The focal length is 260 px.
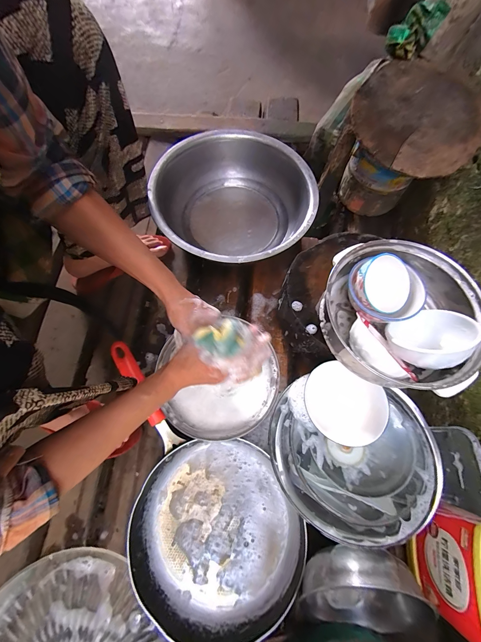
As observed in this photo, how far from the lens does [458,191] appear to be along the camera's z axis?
0.540 m

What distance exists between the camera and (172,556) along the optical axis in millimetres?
445

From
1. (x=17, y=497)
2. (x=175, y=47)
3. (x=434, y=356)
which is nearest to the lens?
(x=17, y=497)

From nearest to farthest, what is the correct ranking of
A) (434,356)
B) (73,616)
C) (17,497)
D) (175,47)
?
1. (17,497)
2. (434,356)
3. (73,616)
4. (175,47)

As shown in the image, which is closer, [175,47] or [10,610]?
[10,610]

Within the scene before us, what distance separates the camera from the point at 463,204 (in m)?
0.532

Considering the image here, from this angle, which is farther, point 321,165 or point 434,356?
point 321,165

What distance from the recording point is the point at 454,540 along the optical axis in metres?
0.365

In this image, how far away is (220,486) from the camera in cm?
48.2

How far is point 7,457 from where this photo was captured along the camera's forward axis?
9.98 inches

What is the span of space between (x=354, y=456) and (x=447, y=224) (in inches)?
19.80

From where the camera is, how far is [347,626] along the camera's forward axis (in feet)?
1.283

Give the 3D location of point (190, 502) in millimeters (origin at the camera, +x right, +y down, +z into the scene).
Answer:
(-91, 328, 470)

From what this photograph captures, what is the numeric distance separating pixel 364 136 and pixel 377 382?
44.9cm

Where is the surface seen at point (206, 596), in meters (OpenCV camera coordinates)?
(-0.055, 0.449, 0.425)

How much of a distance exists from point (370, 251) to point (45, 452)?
19.99 inches

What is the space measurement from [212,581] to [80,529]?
0.246 metres

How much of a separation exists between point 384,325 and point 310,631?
1.575ft

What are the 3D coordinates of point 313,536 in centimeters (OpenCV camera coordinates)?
(11.9, 35.1, 42.5)

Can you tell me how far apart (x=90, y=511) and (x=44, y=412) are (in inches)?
13.10

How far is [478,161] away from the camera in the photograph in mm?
567

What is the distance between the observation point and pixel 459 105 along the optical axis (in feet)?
1.649
